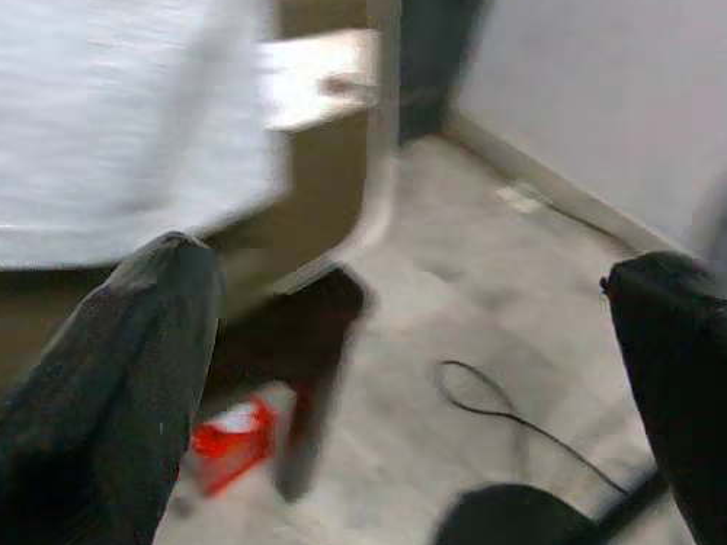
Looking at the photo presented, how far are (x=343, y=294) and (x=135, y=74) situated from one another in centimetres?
33.3

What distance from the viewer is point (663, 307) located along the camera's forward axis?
83mm

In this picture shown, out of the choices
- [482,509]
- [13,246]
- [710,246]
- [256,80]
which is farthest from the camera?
[482,509]

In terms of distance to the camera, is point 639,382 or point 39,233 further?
point 39,233

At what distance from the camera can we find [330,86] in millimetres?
354

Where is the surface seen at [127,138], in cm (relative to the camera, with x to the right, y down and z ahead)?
(-9.5, -5.3, 22.9)

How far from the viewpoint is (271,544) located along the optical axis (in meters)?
0.799

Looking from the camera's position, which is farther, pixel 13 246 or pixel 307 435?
pixel 307 435

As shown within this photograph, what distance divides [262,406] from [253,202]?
570 millimetres

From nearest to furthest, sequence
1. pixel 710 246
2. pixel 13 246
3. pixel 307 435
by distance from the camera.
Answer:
pixel 13 246
pixel 710 246
pixel 307 435

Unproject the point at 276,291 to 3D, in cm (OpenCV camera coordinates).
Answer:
(-6.0, 1.4, 39.9)

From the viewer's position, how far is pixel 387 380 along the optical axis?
0.988 metres

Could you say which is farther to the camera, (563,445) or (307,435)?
(563,445)

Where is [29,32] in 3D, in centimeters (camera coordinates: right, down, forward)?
(-12.4, -8.9, 20.9)

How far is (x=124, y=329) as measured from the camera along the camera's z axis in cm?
6.7

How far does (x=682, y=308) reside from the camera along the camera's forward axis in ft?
0.256

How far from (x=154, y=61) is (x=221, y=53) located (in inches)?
1.40

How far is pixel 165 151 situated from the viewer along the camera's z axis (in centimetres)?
24.4

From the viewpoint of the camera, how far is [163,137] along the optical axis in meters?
0.242

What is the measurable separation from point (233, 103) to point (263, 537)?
69.7 centimetres

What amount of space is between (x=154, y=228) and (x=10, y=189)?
0.059 meters

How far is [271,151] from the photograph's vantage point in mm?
291
